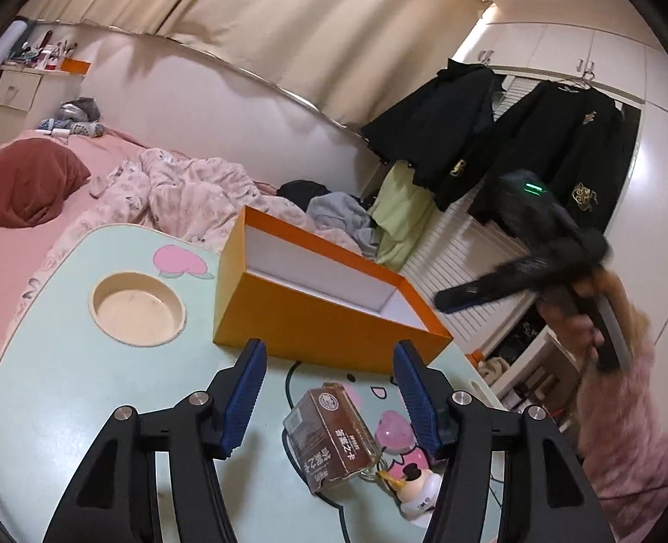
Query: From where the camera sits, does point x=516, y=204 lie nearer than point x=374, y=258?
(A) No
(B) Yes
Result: (B) Yes
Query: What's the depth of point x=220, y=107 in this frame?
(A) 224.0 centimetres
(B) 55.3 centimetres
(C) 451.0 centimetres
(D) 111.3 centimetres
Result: (D) 111.3 centimetres
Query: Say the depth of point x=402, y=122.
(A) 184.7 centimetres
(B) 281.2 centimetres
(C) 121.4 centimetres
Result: (C) 121.4 centimetres
